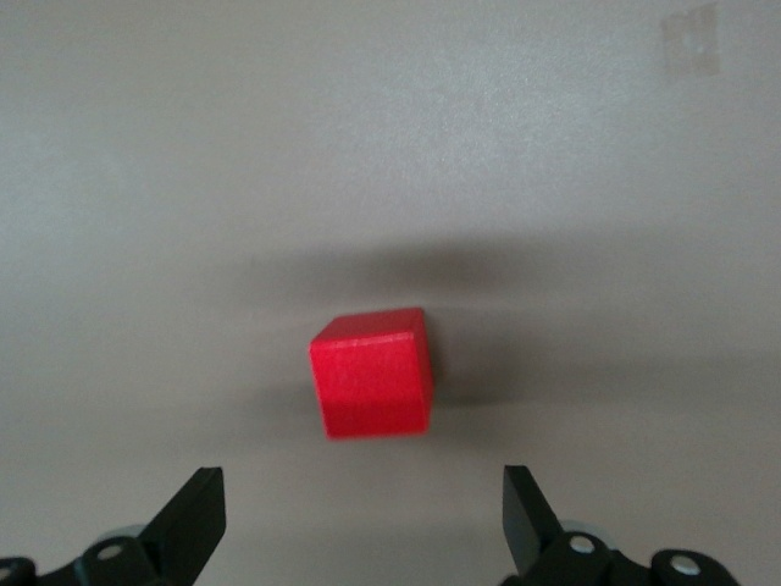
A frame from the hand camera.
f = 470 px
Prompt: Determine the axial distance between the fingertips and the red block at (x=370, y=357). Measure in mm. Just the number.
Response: 44

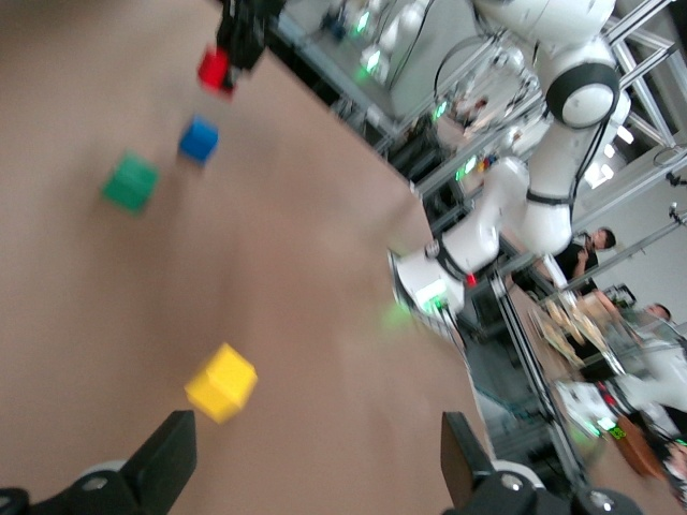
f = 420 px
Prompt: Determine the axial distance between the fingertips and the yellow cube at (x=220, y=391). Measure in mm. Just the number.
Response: 288

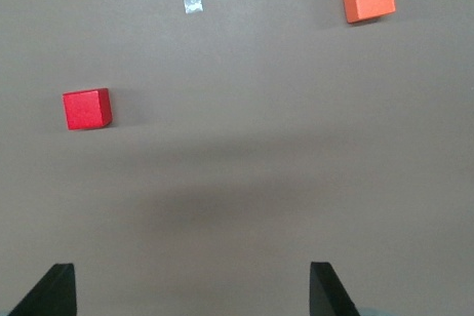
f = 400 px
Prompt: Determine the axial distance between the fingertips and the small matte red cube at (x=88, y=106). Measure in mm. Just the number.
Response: 367

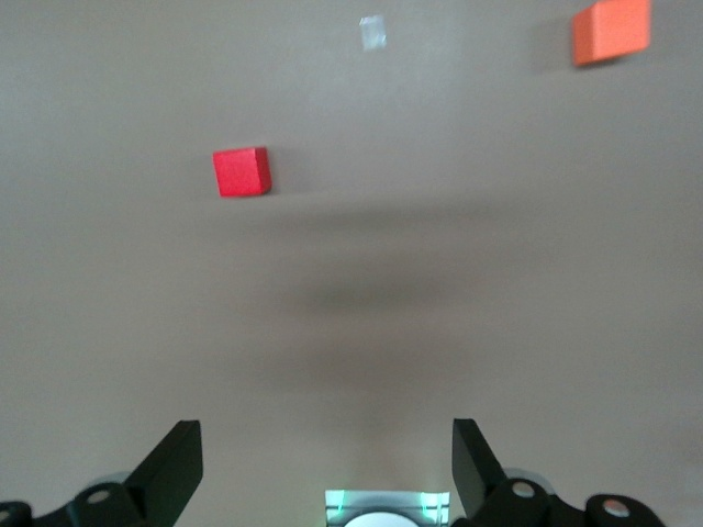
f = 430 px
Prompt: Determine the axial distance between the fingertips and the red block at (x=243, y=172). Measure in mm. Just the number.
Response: 312

